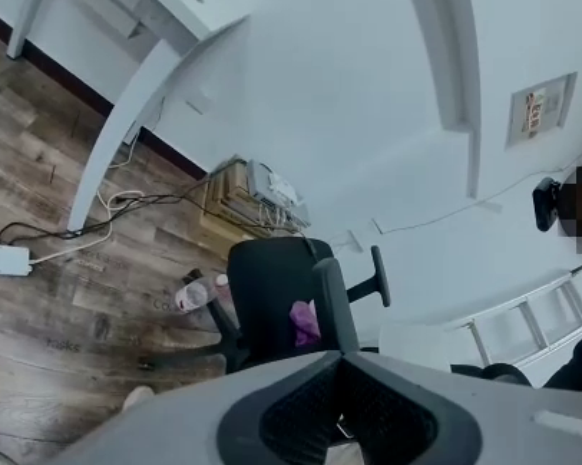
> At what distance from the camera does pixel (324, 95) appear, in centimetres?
86.9 centimetres
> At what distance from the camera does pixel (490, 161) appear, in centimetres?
97.0 centimetres
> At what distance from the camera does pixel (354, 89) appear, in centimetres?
84.1 centimetres
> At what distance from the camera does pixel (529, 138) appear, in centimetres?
80.9 centimetres
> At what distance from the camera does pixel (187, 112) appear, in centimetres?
88.7 centimetres
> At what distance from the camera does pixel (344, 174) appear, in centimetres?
122.1 centimetres
